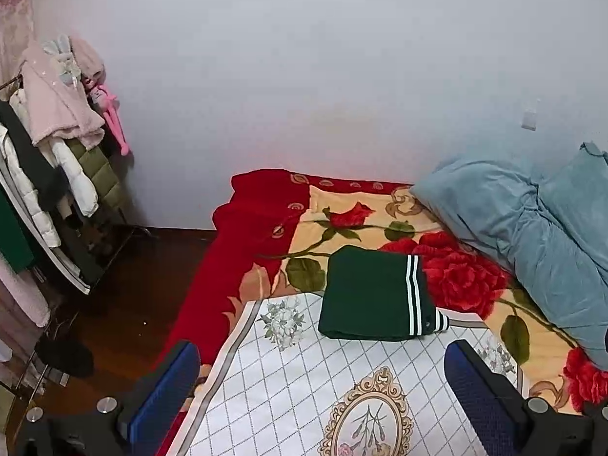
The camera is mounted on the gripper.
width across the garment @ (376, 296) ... 34 centimetres.
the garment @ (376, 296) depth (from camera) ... 90 centimetres.
